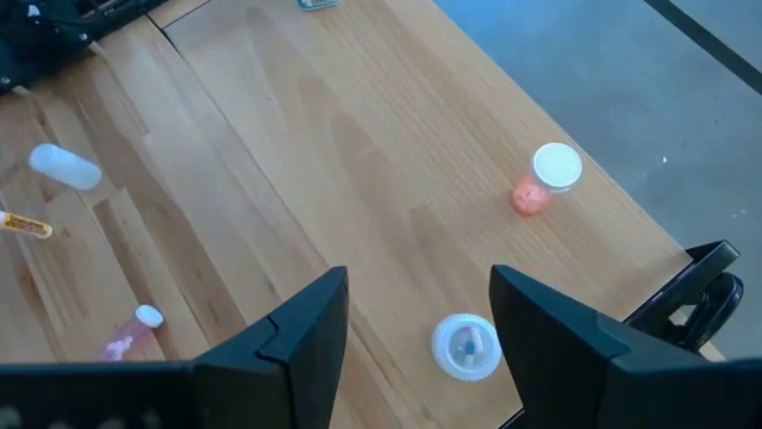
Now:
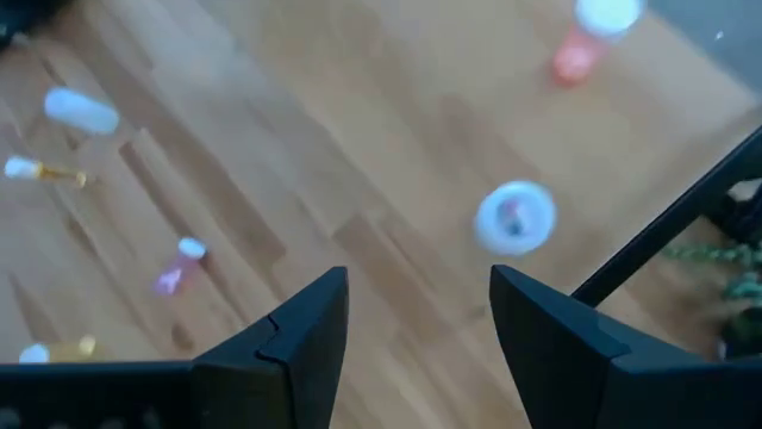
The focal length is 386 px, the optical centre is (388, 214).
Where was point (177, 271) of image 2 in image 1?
[129, 339]
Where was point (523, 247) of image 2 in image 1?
[474, 375]
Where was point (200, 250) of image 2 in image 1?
[158, 319]
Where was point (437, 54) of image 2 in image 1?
[413, 172]
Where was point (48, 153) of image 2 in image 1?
[18, 201]
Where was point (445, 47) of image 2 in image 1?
[421, 166]
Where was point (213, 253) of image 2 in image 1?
[171, 323]
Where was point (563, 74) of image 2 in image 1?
[521, 206]
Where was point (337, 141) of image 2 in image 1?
[313, 238]
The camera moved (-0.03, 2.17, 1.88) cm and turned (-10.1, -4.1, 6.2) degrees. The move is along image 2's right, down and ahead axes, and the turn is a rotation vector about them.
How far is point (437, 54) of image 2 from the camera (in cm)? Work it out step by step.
In image 1: (413, 172)
Lens distortion: small
Corrected for the turn = (413, 172) rotated by (10.1, 4.1, -6.2) degrees = (434, 96)
Shift in y = 96 - 54 = 42 px
Pixels from centre = 96 - 214 = -118 px
Depth = (focal length * move down - pixels from centre * move ahead) / shift = (386 * 2.17 - (-118) * 1.88) / 42 = (837.62 - (-221.84)) / 42 = 1059.46 / 42 = 25.2 cm
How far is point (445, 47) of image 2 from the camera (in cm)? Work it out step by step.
In image 1: (421, 166)
Lens distortion: small
Corrected for the turn = (421, 166) rotated by (10.1, 4.1, -6.2) degrees = (441, 89)
Shift in y = 89 - 47 = 42 px
Pixels from centre = 89 - 214 = -125 px
Depth = (focal length * move down - pixels from centre * move ahead) / shift = (386 * 2.17 - (-125) * 1.88) / 42 = (837.62 - (-235)) / 42 = 1072.62 / 42 = 25.5 cm
